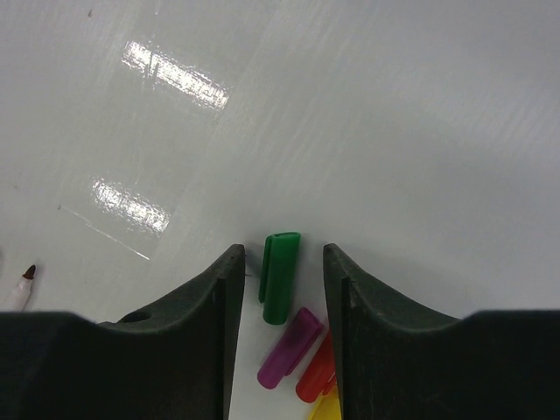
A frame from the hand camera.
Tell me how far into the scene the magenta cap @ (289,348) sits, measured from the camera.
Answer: about 154 mm
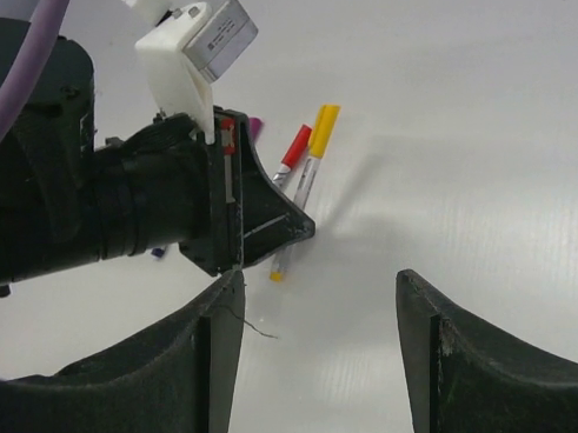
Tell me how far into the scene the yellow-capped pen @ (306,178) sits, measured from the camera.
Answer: about 378 mm
